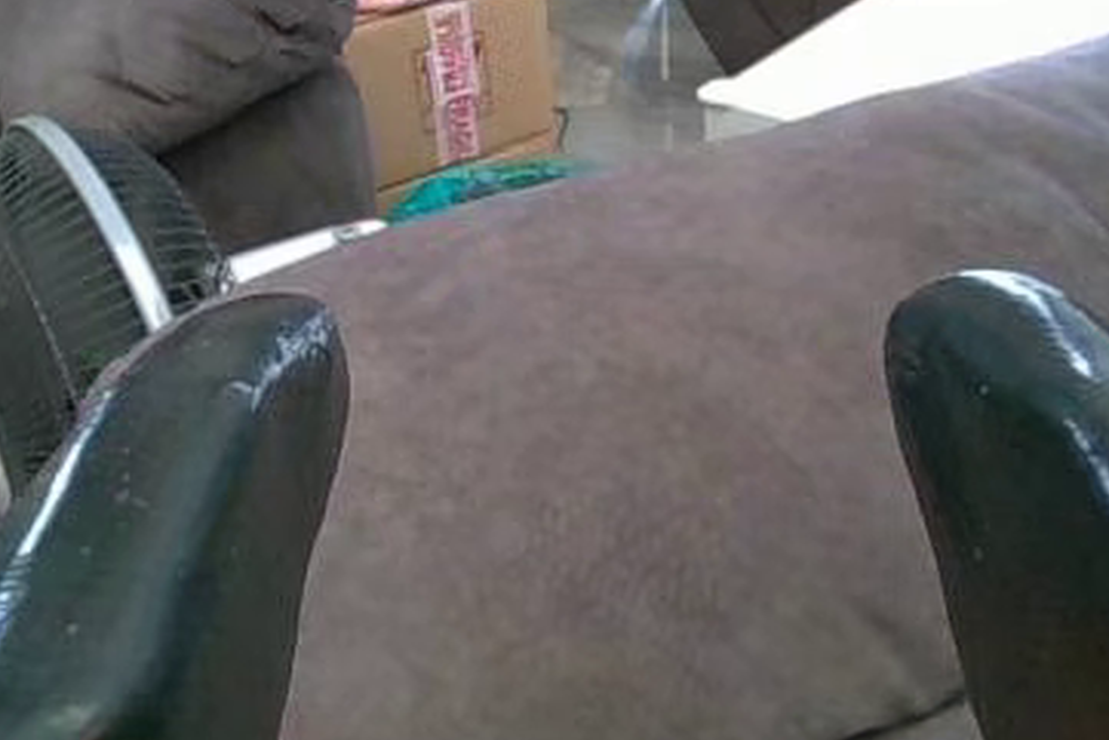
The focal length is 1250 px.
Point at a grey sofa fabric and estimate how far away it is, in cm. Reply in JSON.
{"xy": [622, 597], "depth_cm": 42.0}
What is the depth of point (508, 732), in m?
0.40
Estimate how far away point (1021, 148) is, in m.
0.57
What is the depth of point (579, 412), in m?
0.45
